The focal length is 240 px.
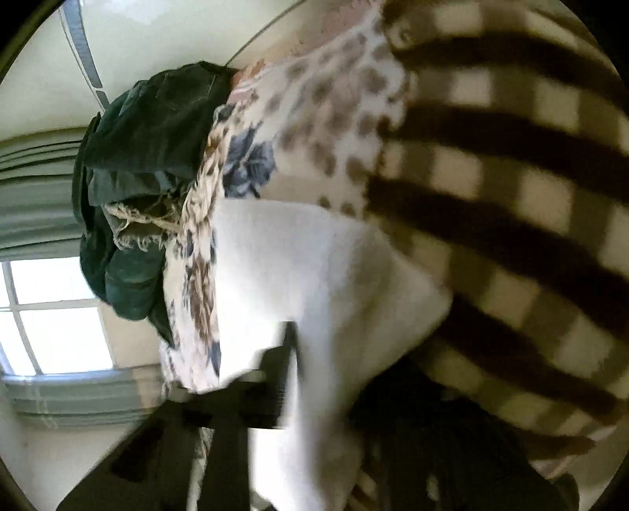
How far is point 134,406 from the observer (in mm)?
1484

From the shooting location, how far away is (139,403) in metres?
1.523

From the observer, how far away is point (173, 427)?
0.050 metres

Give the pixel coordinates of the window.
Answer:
[51, 315]

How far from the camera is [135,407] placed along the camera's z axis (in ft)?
4.882
